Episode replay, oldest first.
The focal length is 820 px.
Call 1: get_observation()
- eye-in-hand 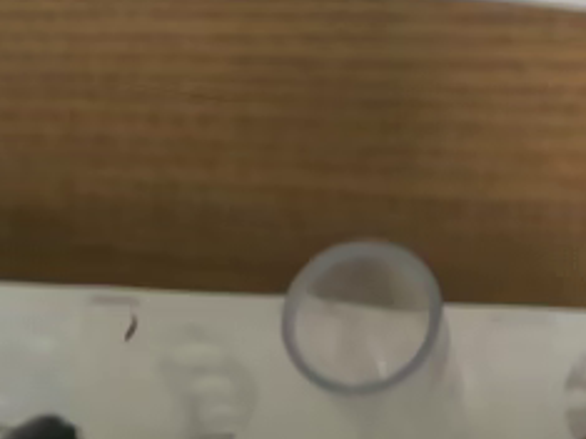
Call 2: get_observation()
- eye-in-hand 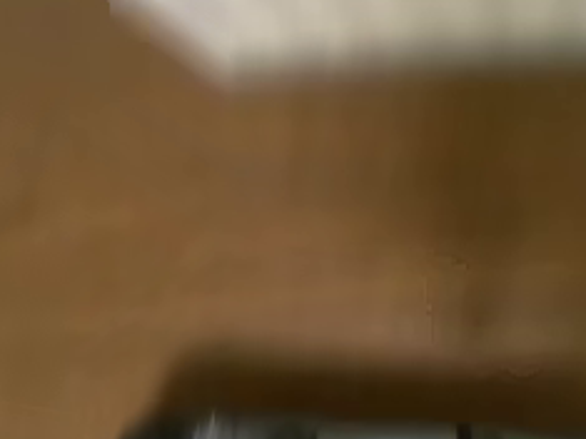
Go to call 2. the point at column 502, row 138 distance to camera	29.8 centimetres
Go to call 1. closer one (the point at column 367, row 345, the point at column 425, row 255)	the point at column 367, row 345
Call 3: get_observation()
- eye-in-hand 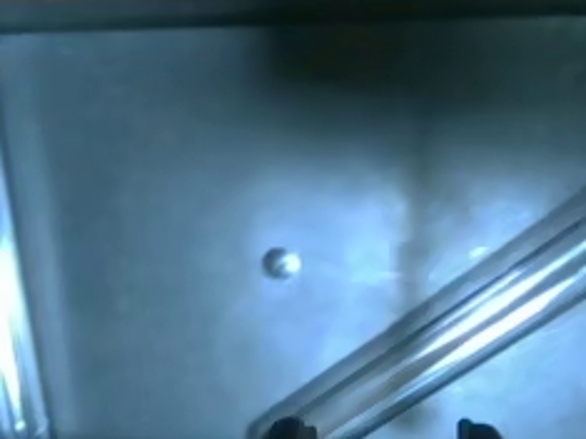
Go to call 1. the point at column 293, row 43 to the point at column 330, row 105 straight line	2.7 centimetres
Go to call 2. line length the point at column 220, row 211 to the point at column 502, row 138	11.3 centimetres
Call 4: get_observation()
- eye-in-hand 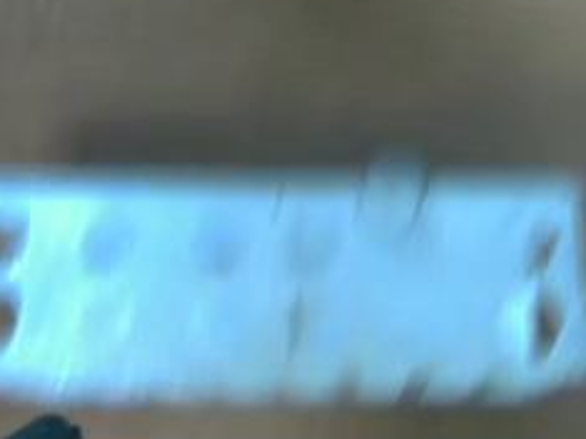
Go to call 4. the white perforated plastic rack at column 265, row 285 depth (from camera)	23.0 centimetres
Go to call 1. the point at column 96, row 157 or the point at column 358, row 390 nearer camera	the point at column 358, row 390
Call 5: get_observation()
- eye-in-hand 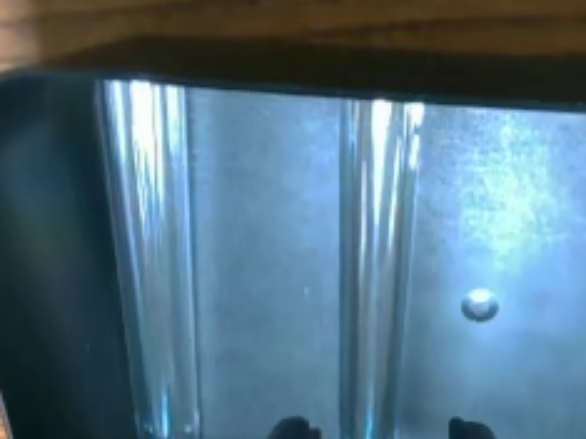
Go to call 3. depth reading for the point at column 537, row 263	18.5 centimetres
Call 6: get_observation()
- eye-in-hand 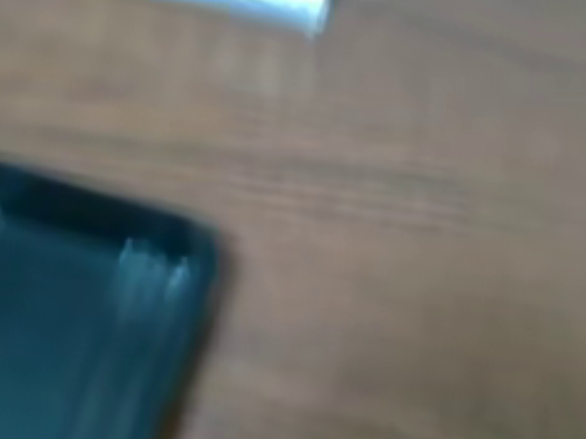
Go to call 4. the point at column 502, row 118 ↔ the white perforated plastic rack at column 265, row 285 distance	14.8 centimetres
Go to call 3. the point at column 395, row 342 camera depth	19.7 centimetres
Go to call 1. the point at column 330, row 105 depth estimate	25.4 centimetres
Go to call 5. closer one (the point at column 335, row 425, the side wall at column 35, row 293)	the side wall at column 35, row 293
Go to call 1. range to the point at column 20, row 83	25.8 centimetres
